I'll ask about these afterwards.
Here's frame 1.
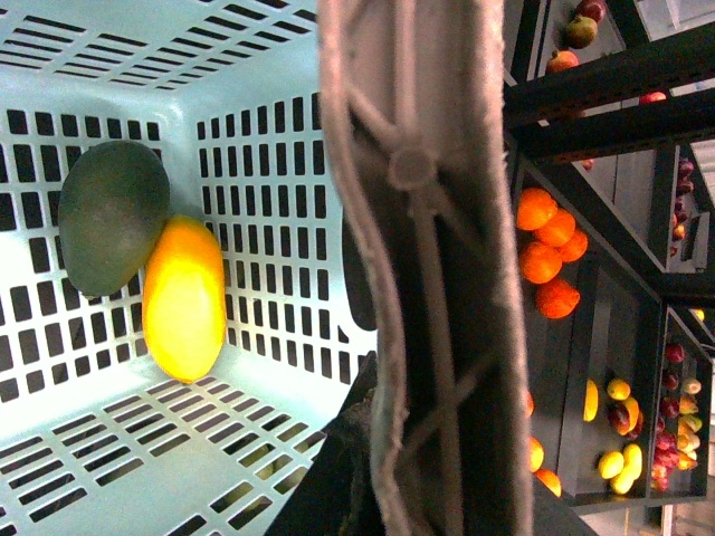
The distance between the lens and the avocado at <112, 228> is 24.0 centimetres.
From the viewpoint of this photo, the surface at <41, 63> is 22.9 centimetres away.
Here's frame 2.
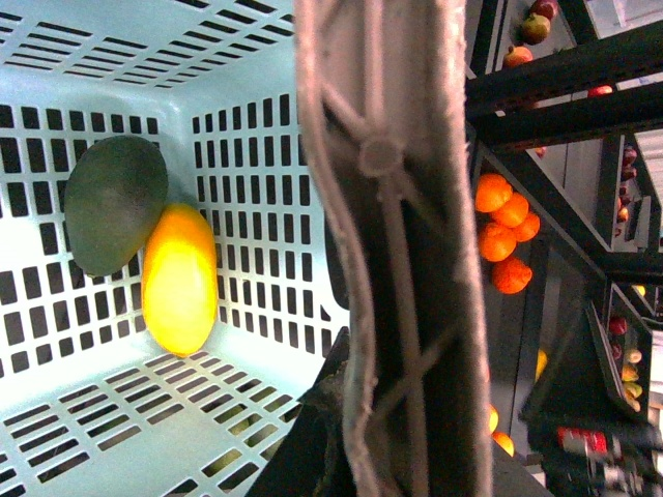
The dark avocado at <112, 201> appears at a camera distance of 24.9 centimetres.
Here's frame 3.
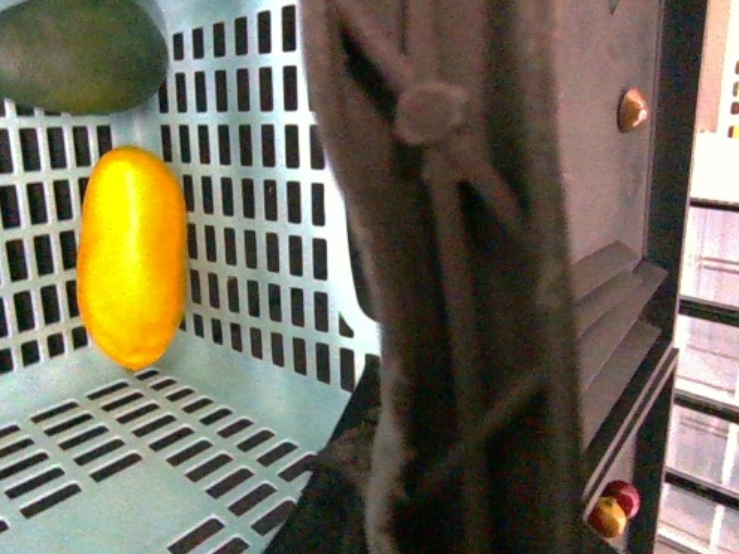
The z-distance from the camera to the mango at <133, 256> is 30.2 centimetres.
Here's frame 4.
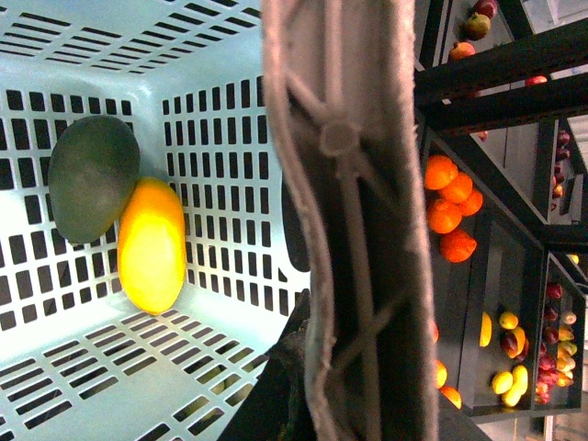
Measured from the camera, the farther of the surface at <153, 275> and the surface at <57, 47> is the surface at <153, 275>.
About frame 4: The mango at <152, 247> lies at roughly 29.0 centimetres from the camera.
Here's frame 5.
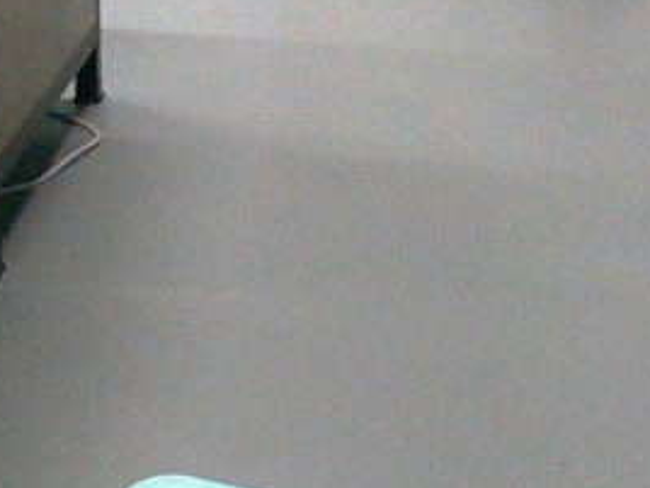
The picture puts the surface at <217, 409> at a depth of 91.9 centimetres.
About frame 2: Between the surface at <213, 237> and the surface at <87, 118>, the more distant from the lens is the surface at <213, 237>.
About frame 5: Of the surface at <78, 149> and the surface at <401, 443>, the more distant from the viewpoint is the surface at <78, 149>.
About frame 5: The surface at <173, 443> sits 87.0 centimetres from the camera.
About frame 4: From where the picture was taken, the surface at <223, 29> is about 22.4 centimetres away.
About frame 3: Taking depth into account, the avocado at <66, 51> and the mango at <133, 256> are 10.2 centimetres apart.
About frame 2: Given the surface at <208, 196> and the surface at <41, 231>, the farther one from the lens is the surface at <208, 196>.
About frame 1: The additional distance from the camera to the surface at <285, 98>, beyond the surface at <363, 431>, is 19.3 centimetres.
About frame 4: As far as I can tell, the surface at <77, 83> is 27.7 centimetres from the camera.
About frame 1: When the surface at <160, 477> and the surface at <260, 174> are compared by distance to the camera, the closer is the surface at <160, 477>.
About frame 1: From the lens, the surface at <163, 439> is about 26.9 centimetres away.
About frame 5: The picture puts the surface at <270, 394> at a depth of 94.7 centimetres.
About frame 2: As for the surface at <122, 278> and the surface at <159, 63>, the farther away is the surface at <122, 278>.
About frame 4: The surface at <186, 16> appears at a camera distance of 20.9 centimetres.
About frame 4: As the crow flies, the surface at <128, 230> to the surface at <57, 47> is 13.1 centimetres.
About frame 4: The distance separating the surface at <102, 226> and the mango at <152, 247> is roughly 4.3 centimetres.
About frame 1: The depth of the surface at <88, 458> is 25.2 centimetres.
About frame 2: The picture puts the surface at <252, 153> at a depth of 29.8 centimetres.
